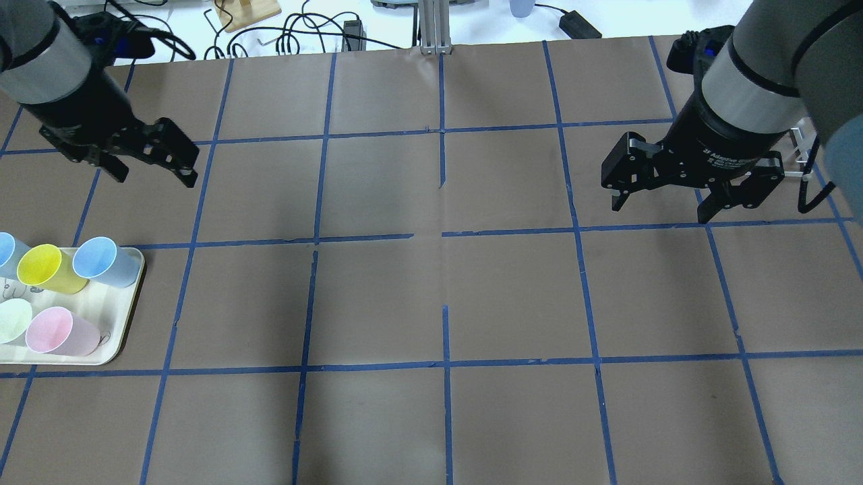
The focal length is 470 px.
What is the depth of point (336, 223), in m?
0.906
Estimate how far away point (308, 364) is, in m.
0.797
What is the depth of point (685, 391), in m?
0.748
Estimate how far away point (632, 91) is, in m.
0.994
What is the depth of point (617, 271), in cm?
83.4
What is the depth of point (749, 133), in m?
0.367
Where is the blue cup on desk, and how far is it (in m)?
(519, 8), 1.188 m
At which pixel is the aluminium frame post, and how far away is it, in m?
(434, 15), 0.970 m
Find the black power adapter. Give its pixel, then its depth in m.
(354, 38), 1.186 m
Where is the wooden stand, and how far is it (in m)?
(233, 15), 1.259 m
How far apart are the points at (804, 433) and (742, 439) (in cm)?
9.5
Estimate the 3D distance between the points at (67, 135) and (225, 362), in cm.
46.9
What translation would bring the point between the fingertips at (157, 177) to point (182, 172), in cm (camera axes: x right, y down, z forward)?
4.9, -0.2, -3.4
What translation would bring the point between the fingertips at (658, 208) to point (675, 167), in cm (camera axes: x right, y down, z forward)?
-2.4, -3.2, -8.5
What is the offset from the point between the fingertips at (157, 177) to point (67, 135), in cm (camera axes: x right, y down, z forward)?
-0.7, -2.2, -13.3
